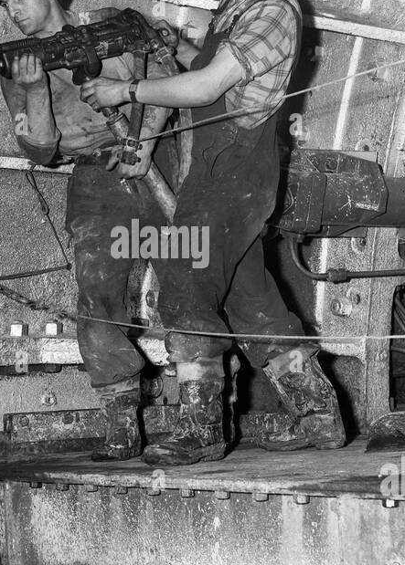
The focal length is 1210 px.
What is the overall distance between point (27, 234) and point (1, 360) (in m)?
0.49

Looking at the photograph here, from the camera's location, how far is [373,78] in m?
5.05

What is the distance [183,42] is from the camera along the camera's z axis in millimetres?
4218

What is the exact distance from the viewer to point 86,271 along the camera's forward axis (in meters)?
4.13

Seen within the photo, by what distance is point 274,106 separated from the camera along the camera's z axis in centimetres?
374

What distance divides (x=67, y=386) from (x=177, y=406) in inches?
35.7

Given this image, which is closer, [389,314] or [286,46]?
[286,46]

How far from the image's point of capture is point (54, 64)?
381cm

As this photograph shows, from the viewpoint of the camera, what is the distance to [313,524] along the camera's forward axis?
9.98ft

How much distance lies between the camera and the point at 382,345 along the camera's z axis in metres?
5.20

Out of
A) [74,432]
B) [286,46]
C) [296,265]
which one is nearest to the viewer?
[286,46]

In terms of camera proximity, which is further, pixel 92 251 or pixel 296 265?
pixel 296 265

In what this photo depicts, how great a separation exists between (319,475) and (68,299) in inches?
69.2

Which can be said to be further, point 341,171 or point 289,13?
point 341,171

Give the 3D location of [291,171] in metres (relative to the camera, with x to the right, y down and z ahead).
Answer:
(0.33, -0.41, 4.49)

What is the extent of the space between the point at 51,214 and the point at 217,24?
43.8 inches

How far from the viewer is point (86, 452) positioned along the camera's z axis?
13.9ft

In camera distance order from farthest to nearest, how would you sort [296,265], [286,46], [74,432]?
[296,265] → [74,432] → [286,46]

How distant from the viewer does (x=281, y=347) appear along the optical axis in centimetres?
405

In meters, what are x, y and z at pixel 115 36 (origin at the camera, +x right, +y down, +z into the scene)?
(-0.28, -0.79, 3.85)

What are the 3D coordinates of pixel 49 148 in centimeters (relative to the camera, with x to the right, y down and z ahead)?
(-52, -46, 407)

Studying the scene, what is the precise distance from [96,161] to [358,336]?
1.54 m

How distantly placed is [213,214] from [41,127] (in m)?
0.68
